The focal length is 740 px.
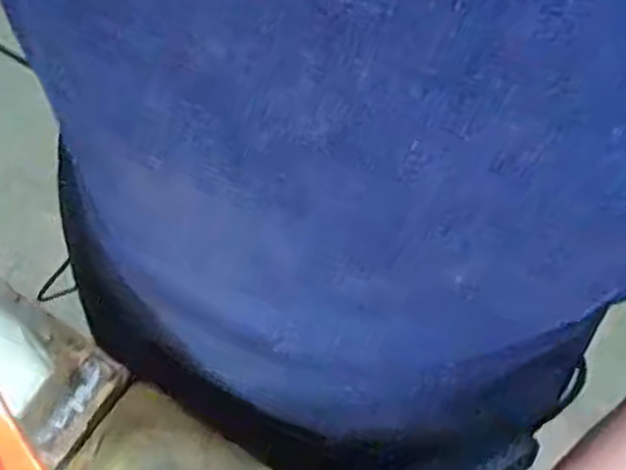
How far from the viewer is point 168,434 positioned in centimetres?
45.5

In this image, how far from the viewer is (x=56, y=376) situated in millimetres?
447

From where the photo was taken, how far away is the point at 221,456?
458mm

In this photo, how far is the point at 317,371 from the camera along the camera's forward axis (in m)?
0.37
